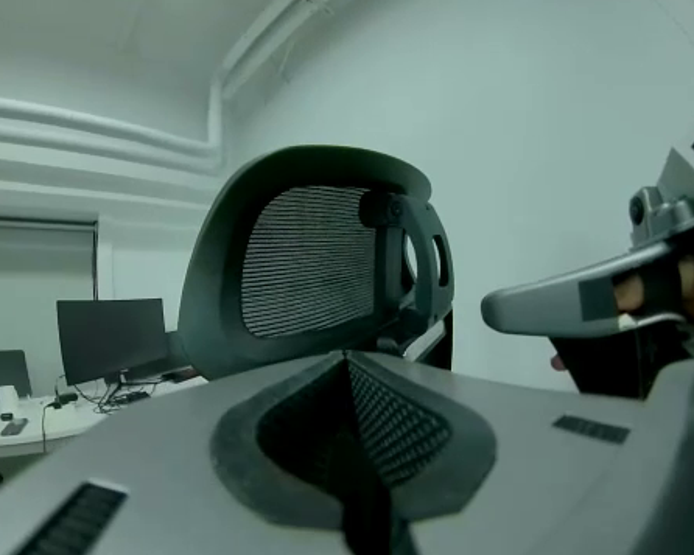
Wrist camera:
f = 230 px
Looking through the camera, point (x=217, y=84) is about 113.8 cm away.
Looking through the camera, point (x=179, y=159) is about 101.8 cm away.
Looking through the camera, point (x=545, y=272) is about 71.7 cm away.
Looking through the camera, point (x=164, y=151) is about 92.9 cm away.
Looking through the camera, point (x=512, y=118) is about 66.3 cm away.
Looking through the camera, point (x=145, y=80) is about 99.5 cm away.
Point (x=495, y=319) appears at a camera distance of 12.5 cm.
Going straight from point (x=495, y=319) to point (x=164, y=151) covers 148.6 cm.
